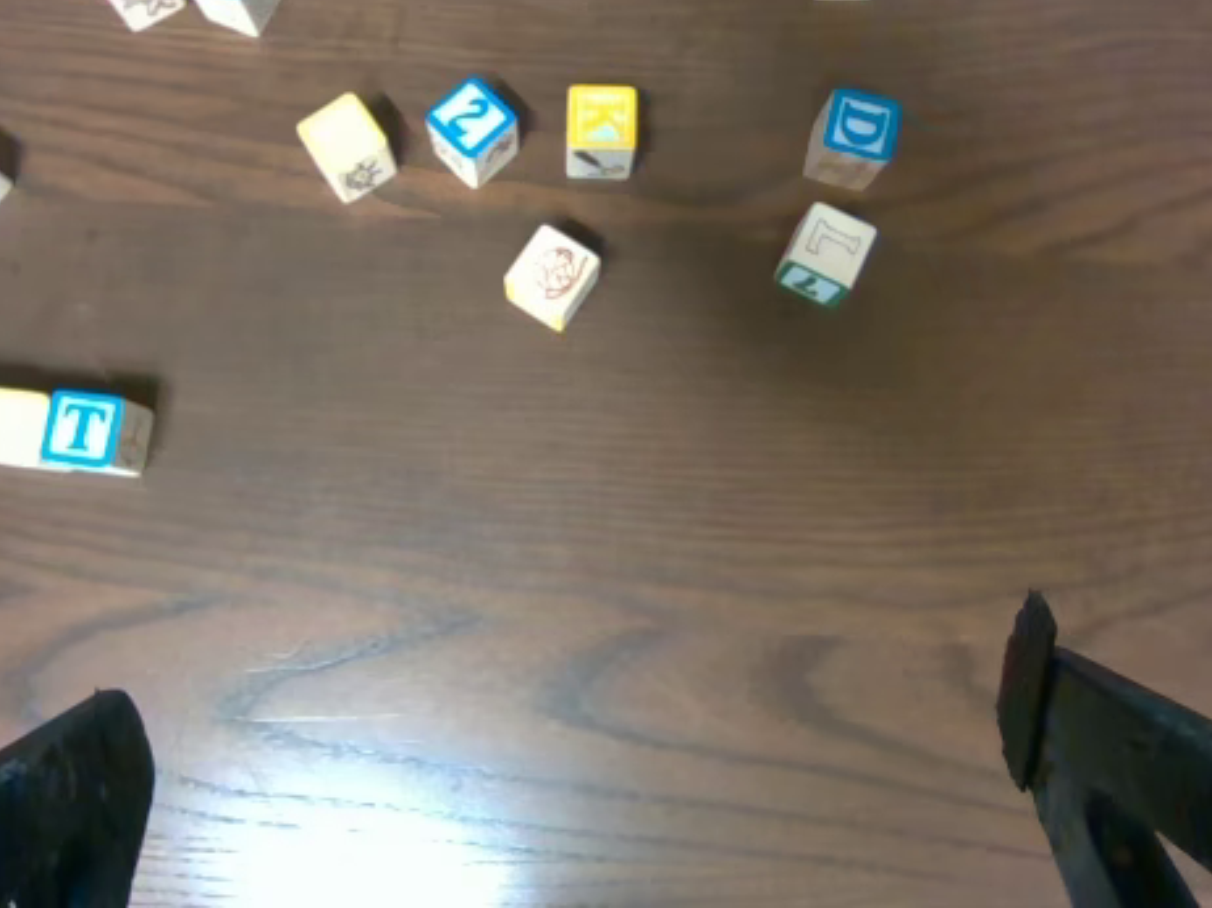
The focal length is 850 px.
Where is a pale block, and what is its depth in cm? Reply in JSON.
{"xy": [552, 276], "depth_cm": 36.2}
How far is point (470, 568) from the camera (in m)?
0.372
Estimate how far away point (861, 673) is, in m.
0.367
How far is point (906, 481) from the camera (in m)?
0.381
